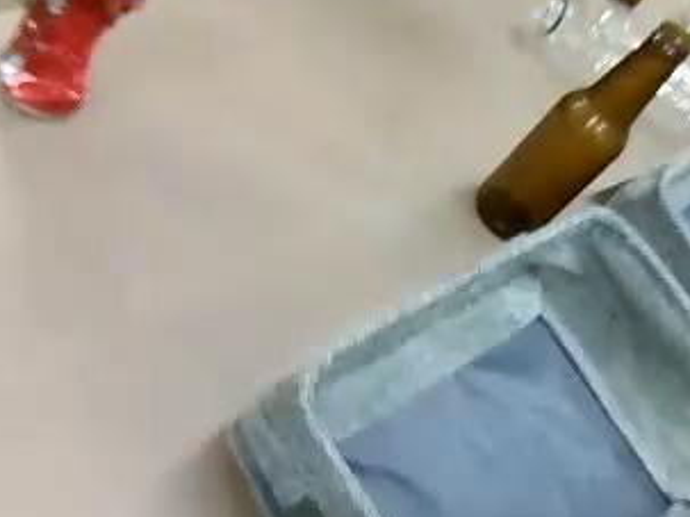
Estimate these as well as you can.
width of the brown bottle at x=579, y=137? The brown bottle at x=579, y=137 is approximately 5.0 cm in width.
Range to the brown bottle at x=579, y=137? In camera coordinates, the brown bottle at x=579, y=137 has a depth of 49.4 cm.
